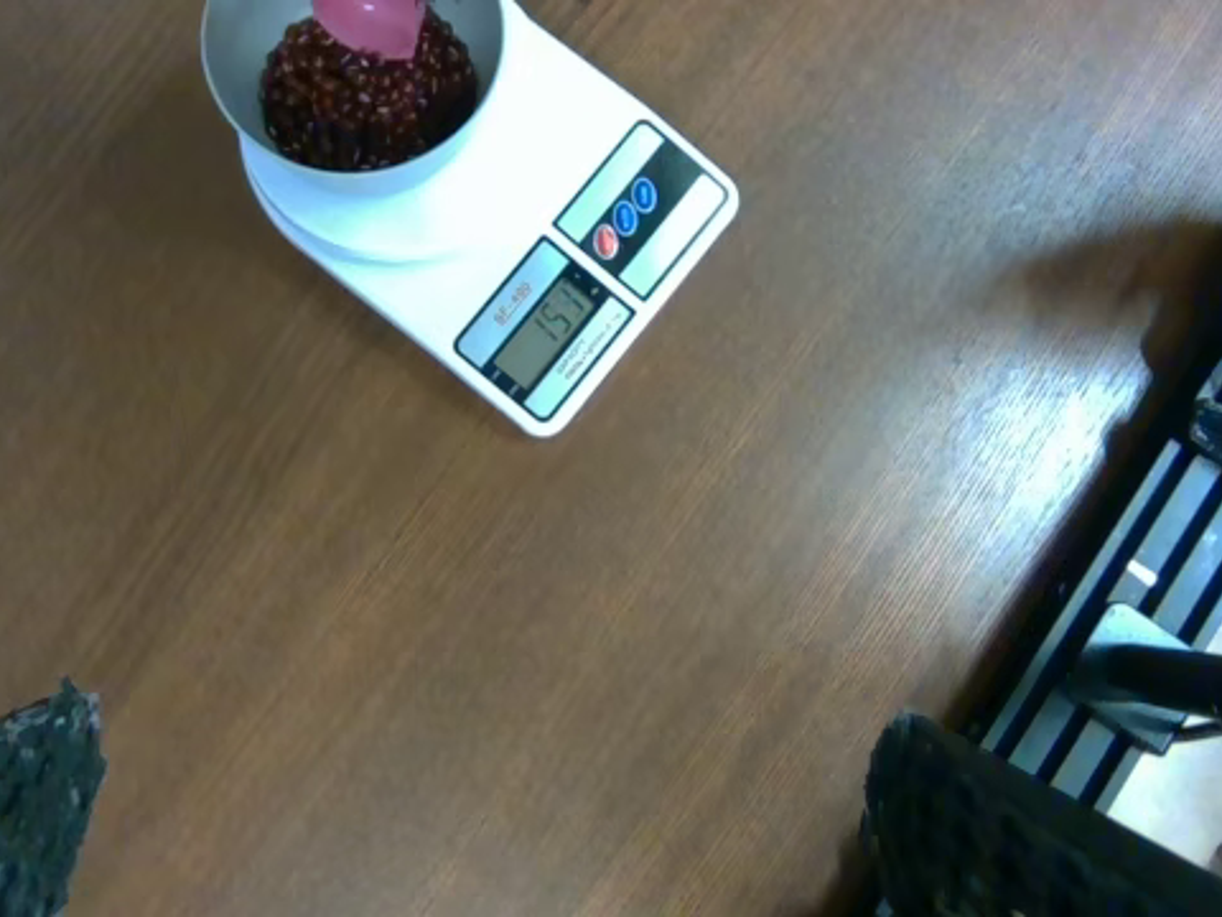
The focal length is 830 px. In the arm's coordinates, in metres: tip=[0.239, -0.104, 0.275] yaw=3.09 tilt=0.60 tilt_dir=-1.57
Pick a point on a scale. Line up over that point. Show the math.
Scale: at (523, 258)
Where the gripper would land: (512, 620)
Error right in the picture ≈ 0.003 m
Error up in the picture ≈ 0.163 m
Picture right, in the arm's axes = (cos(yaw), sin(yaw)) = (cos(3.09), sin(3.09)) = (-0.999, 0.052)
Picture up, in the arm's axes = (-sin(yaw), cos(yaw)) = (-0.052, -0.999)
Move = error right * picture right + error up * picture up = 0.003 * (-0.999, 0.052) + 0.163 * (-0.052, -0.999) = (-0.011, -0.163) m
Goal = tip + move = (0.239, -0.104) + (-0.011, -0.163) = (0.228, -0.267) m
Distance to move = sqrt((-0.011)^2 + (-0.163)^2) = 0.163 m
Lined up to begin with (within 0.02 m)? 0.163 >= 0.02, so no
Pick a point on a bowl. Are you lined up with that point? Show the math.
Bowl: at (238, 67)
Where the gripper would land: (512, 620)
Error right in the picture ≈ -0.117 m
Error up in the picture ≈ 0.228 m
Picture right, in the arm's axes = (cos(yaw), sin(yaw)) = (cos(3.09), sin(3.09)) = (-0.999, 0.052)
Picture up, in the arm's axes = (-sin(yaw), cos(yaw)) = (-0.052, -0.999)
Move = error right * picture right + error up * picture up = -0.117 * (-0.999, 0.052) + 0.228 * (-0.052, -0.999) = (0.105, -0.234) m
Goal = tip + move = (0.239, -0.104) + (0.105, -0.234) = (0.344, -0.338) m
Distance to move = sqrt(0.105^2 + (-0.234)^2) = 0.256 m
Lined up (within 0.02 m)? 0.256 >= 0.02, so no
